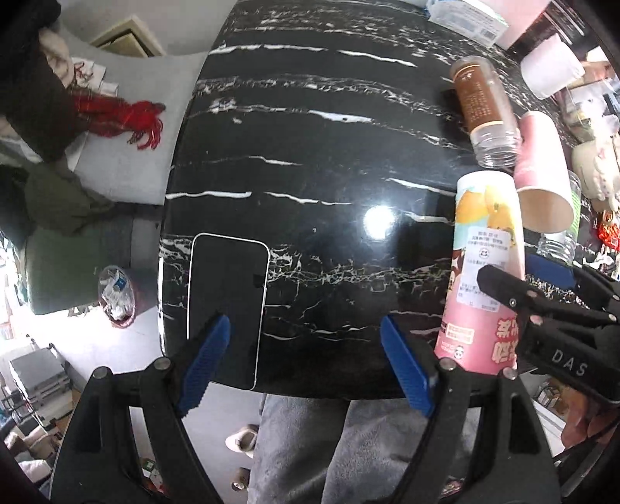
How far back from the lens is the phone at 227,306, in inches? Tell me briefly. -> Measured from the camera, the phone at 227,306 is 7.8 in away.
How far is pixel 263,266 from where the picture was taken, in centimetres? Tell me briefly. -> From where the picture was taken, pixel 263,266 is about 20.0 cm away.
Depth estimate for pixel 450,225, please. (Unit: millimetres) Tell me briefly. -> From the lens, pixel 450,225 is about 201 mm away.
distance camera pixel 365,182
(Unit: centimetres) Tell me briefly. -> Pixel 365,182 has a depth from the camera of 20.2 cm.
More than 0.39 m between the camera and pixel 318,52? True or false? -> false
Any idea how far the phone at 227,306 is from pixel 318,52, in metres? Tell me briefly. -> Measured in 3D, the distance from the phone at 227,306 to pixel 318,52 is 0.281 m.
